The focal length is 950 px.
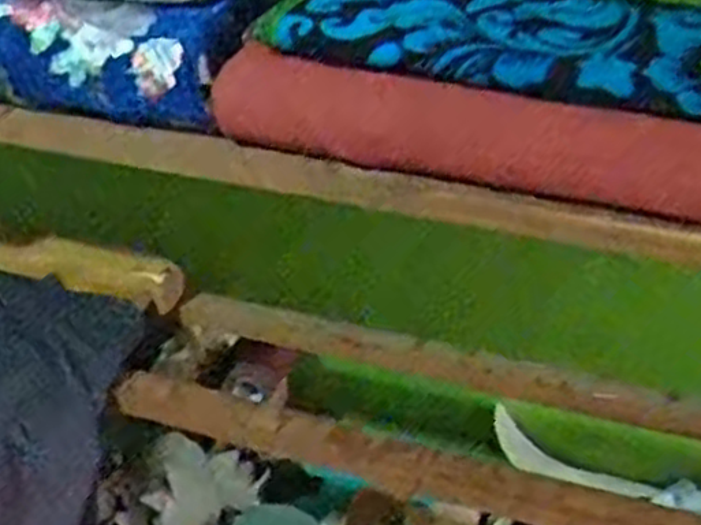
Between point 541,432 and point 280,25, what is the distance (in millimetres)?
596

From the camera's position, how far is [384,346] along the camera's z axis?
0.892 m

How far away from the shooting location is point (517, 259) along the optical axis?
69.4 cm

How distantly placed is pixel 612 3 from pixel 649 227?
0.191 meters

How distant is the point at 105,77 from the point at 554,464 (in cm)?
68.0

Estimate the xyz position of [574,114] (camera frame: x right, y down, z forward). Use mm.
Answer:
(142, -94, 619)

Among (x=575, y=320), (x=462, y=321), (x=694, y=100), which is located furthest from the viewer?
(x=462, y=321)

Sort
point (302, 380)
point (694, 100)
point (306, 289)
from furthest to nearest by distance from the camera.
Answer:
point (302, 380)
point (306, 289)
point (694, 100)

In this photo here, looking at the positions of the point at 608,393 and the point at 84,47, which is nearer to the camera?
the point at 84,47

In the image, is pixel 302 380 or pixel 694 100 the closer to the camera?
pixel 694 100

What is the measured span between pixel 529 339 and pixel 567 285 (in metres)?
0.119

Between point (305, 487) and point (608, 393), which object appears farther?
point (305, 487)

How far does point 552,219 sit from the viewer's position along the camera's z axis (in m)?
0.623

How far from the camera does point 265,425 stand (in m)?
0.813

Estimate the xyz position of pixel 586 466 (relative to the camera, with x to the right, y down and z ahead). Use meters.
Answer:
(0.265, 0.229, 1.076)

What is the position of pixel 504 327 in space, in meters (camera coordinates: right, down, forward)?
(0.130, 0.055, 0.808)

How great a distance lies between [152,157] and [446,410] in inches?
21.29

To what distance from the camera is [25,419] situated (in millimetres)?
802

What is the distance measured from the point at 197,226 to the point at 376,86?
1.189ft

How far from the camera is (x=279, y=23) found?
2.158ft

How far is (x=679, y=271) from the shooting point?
62.3 cm

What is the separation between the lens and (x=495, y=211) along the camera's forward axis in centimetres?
63.0

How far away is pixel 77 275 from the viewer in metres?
0.962
